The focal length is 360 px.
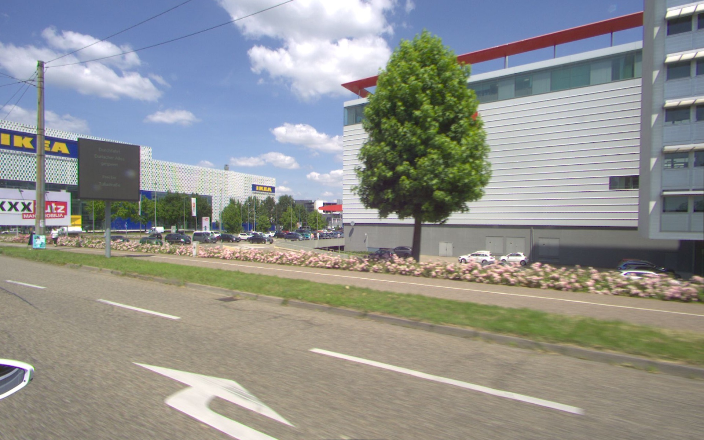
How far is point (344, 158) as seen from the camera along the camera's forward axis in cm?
6612

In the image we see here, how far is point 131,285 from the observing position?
995 centimetres

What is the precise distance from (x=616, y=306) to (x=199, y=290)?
376 inches

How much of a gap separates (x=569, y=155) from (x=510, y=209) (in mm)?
9766

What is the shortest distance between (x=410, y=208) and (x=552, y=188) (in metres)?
43.8

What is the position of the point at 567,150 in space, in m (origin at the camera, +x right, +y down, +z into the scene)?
(28.01, -9.60, 47.01)

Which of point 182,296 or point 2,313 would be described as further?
point 182,296

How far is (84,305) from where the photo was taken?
7131mm

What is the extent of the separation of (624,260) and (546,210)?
1083 cm

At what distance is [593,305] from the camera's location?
7170 mm

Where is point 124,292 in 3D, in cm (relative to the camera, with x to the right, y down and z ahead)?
(-556, 153, 879)

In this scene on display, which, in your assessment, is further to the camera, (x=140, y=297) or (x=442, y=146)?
(x=442, y=146)

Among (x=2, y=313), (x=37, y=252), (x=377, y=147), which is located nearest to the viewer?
(x=2, y=313)

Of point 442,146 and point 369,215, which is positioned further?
point 369,215

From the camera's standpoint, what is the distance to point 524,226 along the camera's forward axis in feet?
164

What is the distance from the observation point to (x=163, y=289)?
946 cm

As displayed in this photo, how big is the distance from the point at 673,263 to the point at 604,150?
1466 centimetres

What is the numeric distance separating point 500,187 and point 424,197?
44118mm

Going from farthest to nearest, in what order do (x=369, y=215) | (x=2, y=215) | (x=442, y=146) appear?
(x=369, y=215), (x=2, y=215), (x=442, y=146)

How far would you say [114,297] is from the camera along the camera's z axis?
8.05 meters

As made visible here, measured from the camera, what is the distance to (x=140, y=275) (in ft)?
38.5

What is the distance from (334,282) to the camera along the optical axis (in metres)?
9.97

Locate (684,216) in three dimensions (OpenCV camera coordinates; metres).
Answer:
(26.07, -0.79, 28.24)
